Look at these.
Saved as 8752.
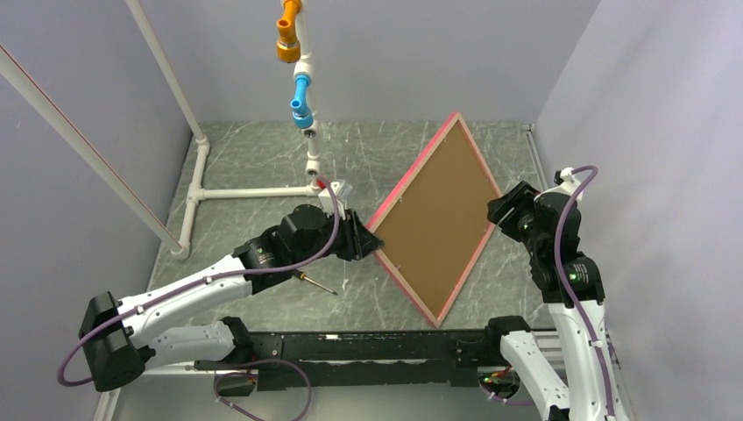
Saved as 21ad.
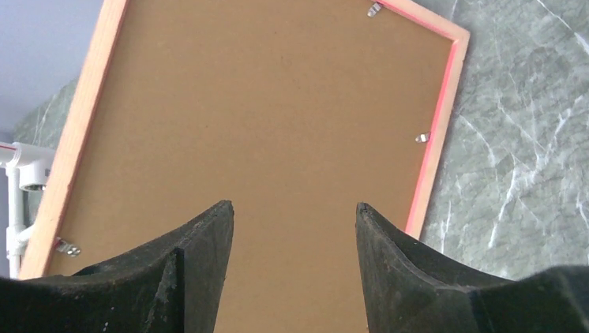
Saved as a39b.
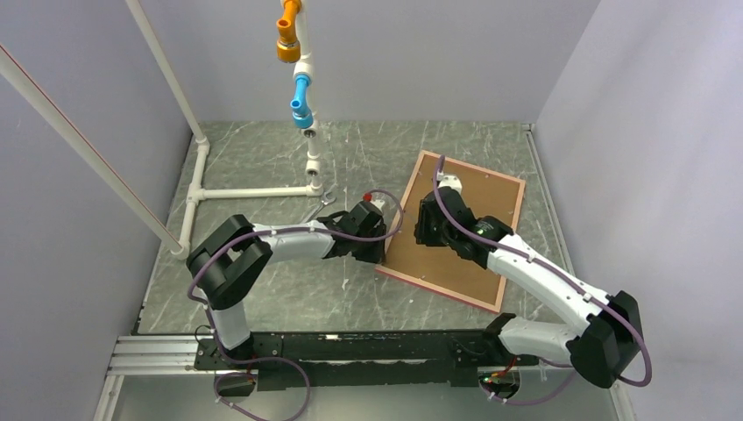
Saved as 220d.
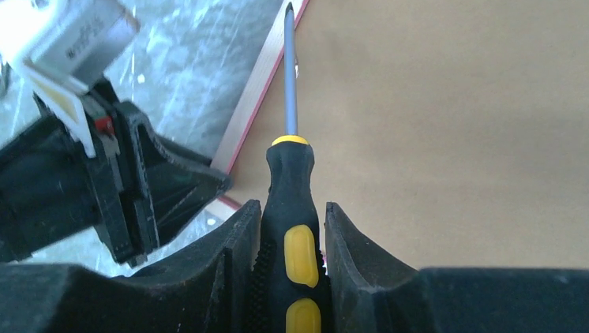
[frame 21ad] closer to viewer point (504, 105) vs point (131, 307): Point (131, 307).
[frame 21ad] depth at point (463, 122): 36.2 cm.
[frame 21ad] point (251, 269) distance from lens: 30.7 cm.
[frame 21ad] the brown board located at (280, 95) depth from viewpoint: 31.2 cm.
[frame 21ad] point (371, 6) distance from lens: 33.9 cm.
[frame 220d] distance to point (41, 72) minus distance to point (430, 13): -10.1 cm.
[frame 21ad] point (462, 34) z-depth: 36.4 cm.
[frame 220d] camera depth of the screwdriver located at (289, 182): 12.4 cm.
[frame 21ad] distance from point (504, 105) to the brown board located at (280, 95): 23.3 cm.
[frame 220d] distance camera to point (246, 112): 28.3 cm.
